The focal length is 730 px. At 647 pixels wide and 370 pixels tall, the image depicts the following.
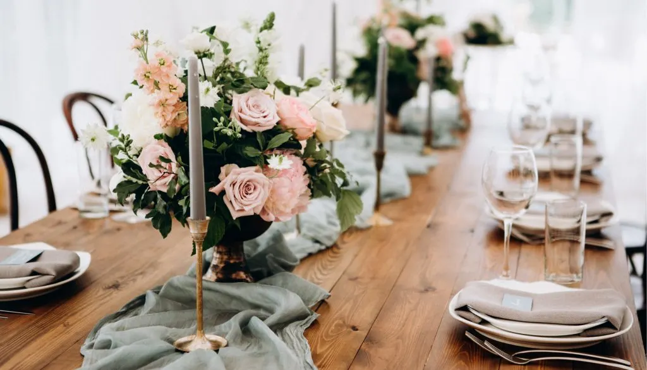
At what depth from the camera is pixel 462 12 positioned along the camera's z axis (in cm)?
560

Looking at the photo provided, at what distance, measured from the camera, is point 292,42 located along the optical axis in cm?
466

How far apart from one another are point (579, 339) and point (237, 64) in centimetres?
70

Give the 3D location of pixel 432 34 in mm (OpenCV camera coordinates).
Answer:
(401, -554, 2676)

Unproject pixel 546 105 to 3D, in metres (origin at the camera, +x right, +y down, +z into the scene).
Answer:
(0.83, -0.30, 2.71)

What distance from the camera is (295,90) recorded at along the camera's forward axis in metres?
1.32

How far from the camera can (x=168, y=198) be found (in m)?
1.12

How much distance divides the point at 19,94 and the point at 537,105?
260cm

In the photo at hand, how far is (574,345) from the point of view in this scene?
3.37 feet

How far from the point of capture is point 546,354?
1022mm

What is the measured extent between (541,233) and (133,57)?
0.93m

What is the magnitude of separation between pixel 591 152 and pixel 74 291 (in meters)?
1.64

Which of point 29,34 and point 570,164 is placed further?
point 29,34

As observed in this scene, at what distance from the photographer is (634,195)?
4859mm

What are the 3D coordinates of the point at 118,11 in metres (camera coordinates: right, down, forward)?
(-1.06, -0.90, 3.77)

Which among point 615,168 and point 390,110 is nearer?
point 390,110

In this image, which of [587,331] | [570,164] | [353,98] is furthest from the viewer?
[353,98]

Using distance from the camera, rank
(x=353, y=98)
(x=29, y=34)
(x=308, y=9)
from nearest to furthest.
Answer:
(x=353, y=98) < (x=29, y=34) < (x=308, y=9)

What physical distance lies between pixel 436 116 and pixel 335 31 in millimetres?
1377

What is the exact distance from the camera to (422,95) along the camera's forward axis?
523 cm

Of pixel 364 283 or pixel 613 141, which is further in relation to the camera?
pixel 613 141

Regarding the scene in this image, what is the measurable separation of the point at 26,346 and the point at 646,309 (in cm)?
153

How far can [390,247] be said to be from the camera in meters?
1.55
